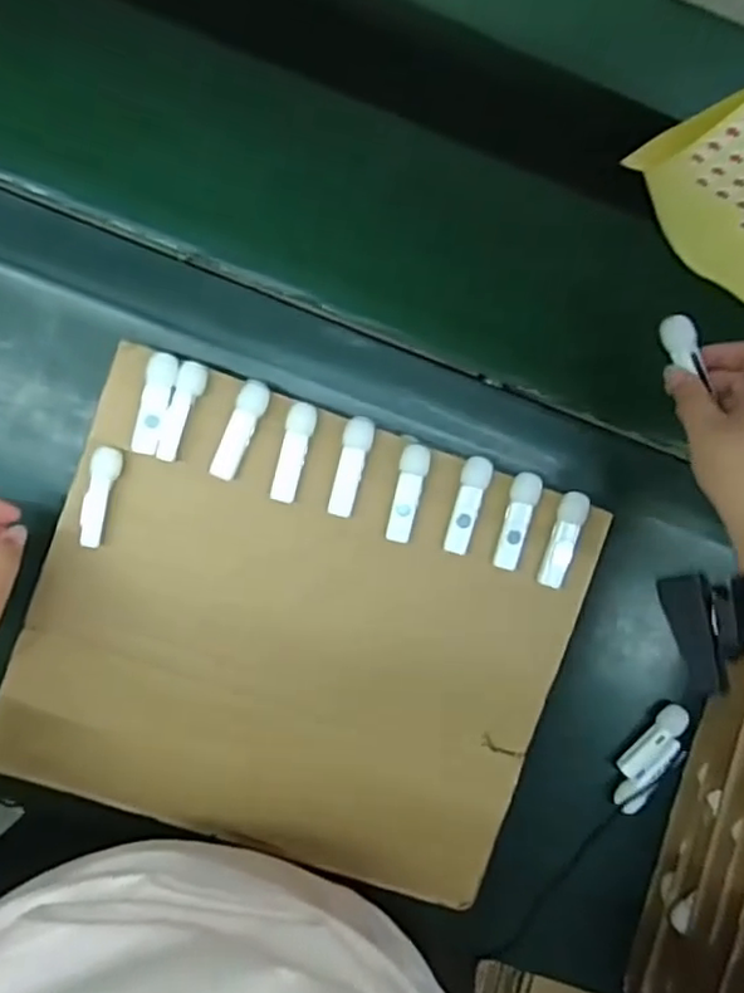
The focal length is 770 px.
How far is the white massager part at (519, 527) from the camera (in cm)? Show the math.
Edges: (532, 473), (500, 569)
Actual size ≈ 6.8 cm
Size in the image = √((532 − 500)² + (569 − 473)²) = 101 px
Depth = focal length × actual size / size in the image = 770 × 6.8 / 101 = 51.8 cm
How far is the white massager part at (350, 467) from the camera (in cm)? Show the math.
Edges: (363, 417), (341, 518)
Actual size ≈ 6.8 cm
Size in the image = √((363 − 341)² + (518 − 417)²) = 103 px
Depth = focal length × actual size / size in the image = 770 × 6.8 / 103 = 50.8 cm
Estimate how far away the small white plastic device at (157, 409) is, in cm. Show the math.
Edges: (166, 352), (142, 454)
Actual size ≈ 6.7 cm
Size in the image = √((166 − 142)² + (454 − 352)²) = 105 px
Depth = focal length × actual size / size in the image = 770 × 6.7 / 105 = 49.1 cm
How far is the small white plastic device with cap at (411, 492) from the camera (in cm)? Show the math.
Edges: (419, 443), (399, 543)
Actual size ≈ 6.8 cm
Size in the image = √((419 − 399)² + (543 − 443)²) = 102 px
Depth = focal length × actual size / size in the image = 770 × 6.8 / 102 = 51.3 cm
